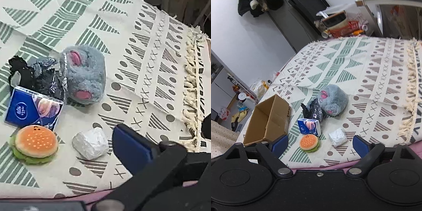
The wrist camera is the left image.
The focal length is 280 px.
- Depth to the white wad near <90, 144>, please. A rough figure will do.
- 39 cm
- What is the distance between the camera and the blue tissue pack near <35, 111>? A rough figure will do.
- 37 cm
- Kindly provide the distance between the grey plush slipper near <84, 73> and the white wad near <90, 144>. A rough figure will do.
- 11 cm
- Give me the depth of the patterned blanket near <70, 0>. A rough figure will do.
- 64 cm
- Camera-to-grey plush slipper near <84, 73> range? A rough figure will do.
- 42 cm
- Work out whether the black crumpled bag near <36, 73> or the burger toy near <35, 144> is the more distant one.
- The black crumpled bag
- What's the 3D distance the black crumpled bag near <36, 73> to the blue tissue pack near <35, 111>? A rough figure will do.
- 7 cm
- Can you tell if pixel <121, 115> is more than 40 cm away from the camera? True or false?
- True
